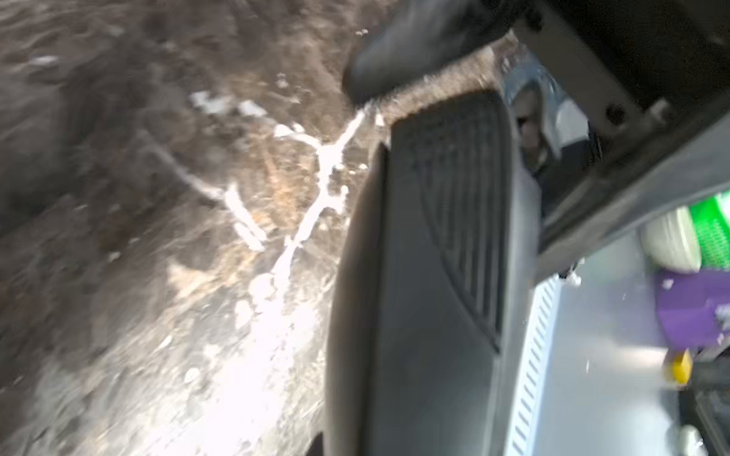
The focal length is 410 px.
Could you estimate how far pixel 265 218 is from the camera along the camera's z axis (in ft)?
0.68

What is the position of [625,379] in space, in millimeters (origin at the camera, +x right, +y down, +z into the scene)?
(315, 170, 481)

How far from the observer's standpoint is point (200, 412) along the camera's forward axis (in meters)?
0.17

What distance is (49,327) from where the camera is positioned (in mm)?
145

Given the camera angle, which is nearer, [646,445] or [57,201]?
[57,201]

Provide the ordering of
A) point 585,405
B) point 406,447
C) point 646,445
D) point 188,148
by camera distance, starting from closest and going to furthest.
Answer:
1. point 406,447
2. point 188,148
3. point 585,405
4. point 646,445

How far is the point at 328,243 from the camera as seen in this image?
0.756ft

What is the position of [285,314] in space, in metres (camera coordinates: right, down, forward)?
(-0.038, 0.039, 0.204)

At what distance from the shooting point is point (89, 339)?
5.98 inches

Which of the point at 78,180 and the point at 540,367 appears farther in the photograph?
the point at 540,367

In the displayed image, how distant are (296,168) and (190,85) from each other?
6.3 centimetres

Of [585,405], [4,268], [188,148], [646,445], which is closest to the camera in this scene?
[4,268]

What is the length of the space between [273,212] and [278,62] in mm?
83

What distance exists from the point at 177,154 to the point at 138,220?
0.107 ft

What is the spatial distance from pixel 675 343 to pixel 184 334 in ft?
2.55

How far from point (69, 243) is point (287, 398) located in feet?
0.35

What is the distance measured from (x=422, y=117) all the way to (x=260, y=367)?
6.16 inches

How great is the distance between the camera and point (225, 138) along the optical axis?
0.665 feet

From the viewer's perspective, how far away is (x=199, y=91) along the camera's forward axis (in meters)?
0.20

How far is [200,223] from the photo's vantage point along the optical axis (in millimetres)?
186

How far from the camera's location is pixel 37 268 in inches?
5.76

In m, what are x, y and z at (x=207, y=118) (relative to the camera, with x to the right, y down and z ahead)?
(-0.074, -0.049, 0.198)

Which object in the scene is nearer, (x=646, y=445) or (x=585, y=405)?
(x=585, y=405)
